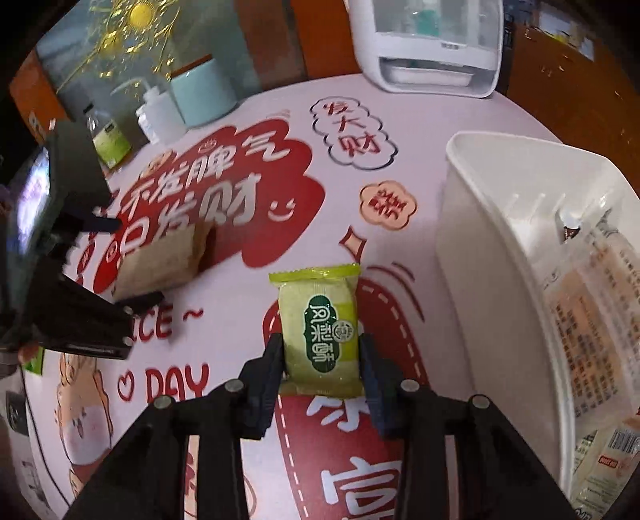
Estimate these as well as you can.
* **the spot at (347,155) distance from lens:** 9.3 inches
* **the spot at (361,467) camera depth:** 4.3 inches
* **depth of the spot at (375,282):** 6.5 inches
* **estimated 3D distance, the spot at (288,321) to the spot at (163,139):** 19.3 inches
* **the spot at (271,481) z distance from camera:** 4.4 inches
